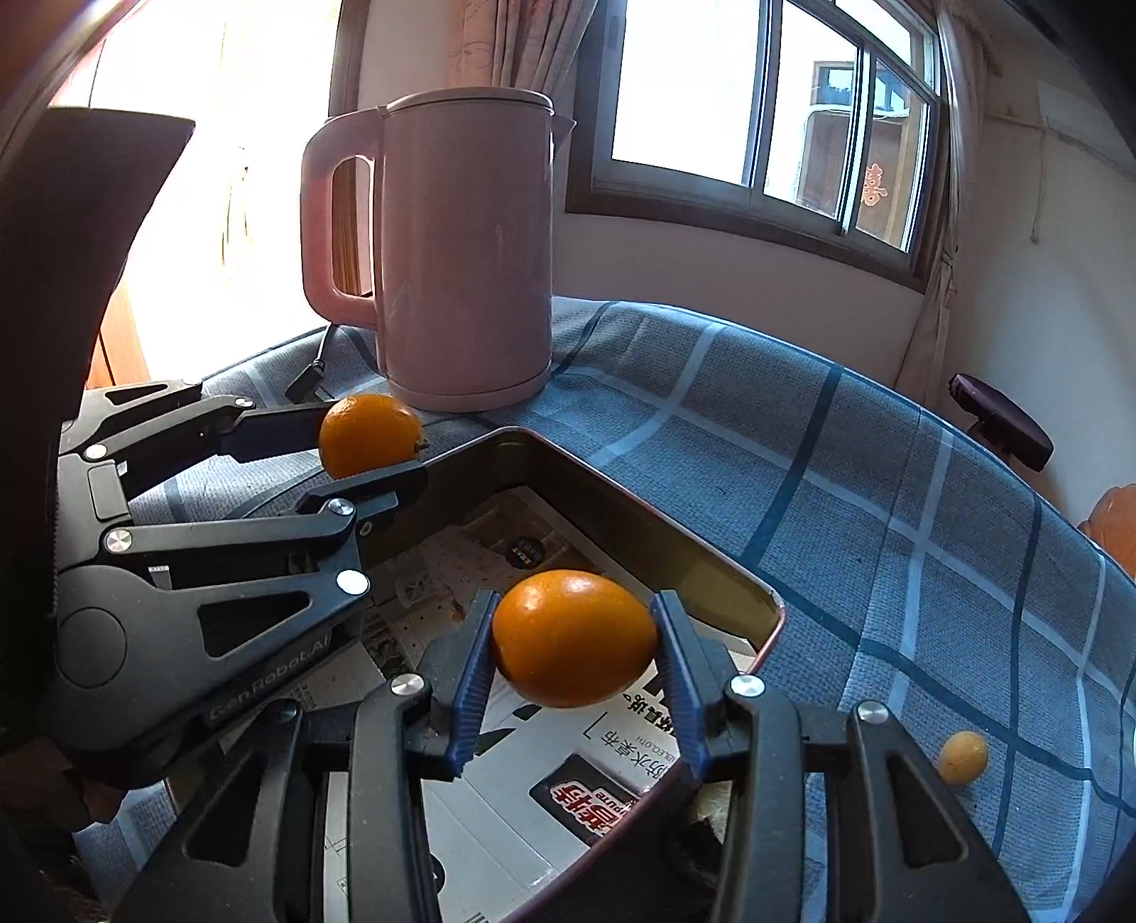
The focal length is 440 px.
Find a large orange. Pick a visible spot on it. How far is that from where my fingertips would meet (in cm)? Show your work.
Where the fingertips would meet: pixel (576, 609), depth ~ 12.9 cm
Large orange: pixel (574, 639), depth ~ 9.0 cm
Forward = object depth - fingertip depth = 9.0 - 12.9 = -3.9 cm
Right of the fingertips ~ -0.1 cm
Down from the fingertips ~ -0.4 cm
Distance = sqrt(forward**2 + right**2 + down**2) = sqrt((-3.9)**2 + (-0.1)**2 + (-0.4)**2) = 3.9 cm
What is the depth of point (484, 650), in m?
0.092
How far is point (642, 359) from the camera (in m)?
0.337
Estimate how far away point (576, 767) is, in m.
0.128
